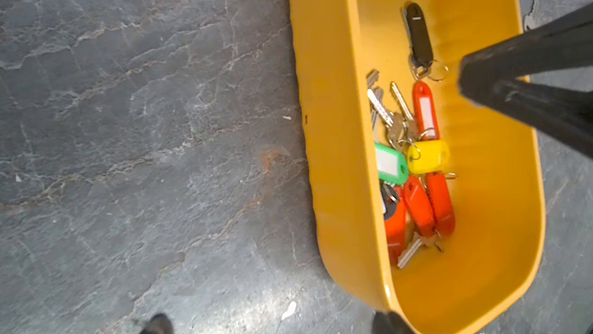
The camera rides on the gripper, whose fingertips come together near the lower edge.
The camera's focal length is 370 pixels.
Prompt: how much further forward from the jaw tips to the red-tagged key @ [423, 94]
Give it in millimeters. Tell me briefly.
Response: Looks like 203 mm.

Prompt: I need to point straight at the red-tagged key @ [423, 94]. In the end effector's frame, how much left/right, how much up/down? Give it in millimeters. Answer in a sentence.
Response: Move 116 mm right and 28 mm down.

